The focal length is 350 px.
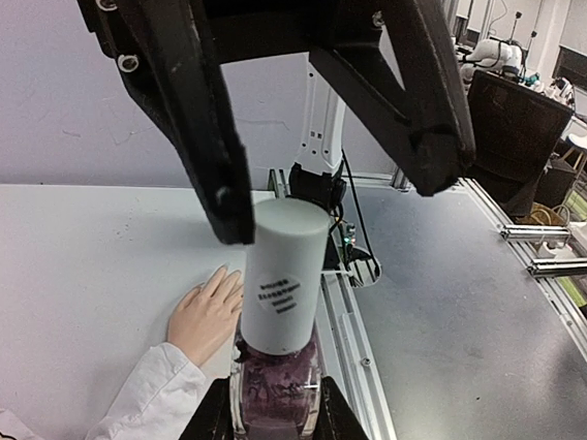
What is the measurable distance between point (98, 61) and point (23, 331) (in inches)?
19.68

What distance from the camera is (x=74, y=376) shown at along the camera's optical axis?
13.94 inches

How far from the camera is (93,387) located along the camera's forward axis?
1.146 ft

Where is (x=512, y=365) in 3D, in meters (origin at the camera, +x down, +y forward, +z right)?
(0.226, 0.447, 0.342)

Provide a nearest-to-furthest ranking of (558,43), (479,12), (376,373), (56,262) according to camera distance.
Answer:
(376,373) → (56,262) → (479,12) → (558,43)

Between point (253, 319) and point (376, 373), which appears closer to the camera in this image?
point (253, 319)

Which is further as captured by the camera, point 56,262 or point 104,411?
point 56,262

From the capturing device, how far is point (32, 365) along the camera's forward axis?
0.346 metres

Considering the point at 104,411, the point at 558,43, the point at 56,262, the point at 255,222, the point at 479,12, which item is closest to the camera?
the point at 255,222

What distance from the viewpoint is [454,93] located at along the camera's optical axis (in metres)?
0.062

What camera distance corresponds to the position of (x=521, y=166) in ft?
4.484

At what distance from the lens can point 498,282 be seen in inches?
23.55

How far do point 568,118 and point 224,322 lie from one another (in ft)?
4.960

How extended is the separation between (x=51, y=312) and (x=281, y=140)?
0.548m

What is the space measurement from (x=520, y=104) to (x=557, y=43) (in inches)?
185.56

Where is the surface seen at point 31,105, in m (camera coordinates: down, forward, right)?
(-0.241, 0.576, -0.554)

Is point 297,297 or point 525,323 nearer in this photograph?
point 297,297

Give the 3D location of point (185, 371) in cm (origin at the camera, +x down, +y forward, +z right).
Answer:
(16.3, 34.2, -11.4)

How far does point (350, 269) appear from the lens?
576mm

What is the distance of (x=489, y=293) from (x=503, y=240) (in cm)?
21.1

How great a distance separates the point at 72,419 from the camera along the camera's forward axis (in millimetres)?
310

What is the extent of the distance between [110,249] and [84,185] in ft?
0.878

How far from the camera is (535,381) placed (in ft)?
1.384
